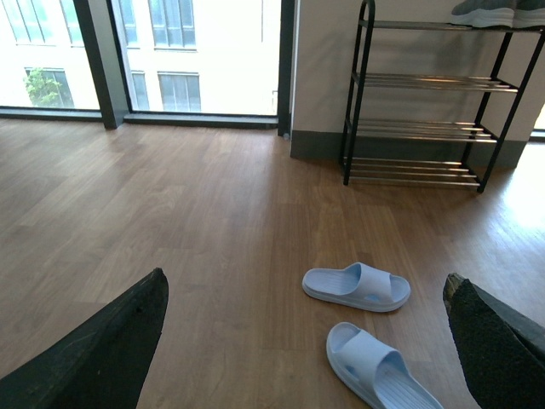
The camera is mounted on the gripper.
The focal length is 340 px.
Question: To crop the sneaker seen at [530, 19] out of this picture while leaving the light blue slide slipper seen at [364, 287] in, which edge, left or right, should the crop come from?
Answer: Right.

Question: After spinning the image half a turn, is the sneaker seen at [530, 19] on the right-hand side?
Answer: No.

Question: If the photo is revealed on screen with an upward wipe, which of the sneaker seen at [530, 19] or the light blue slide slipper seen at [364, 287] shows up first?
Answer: The light blue slide slipper.

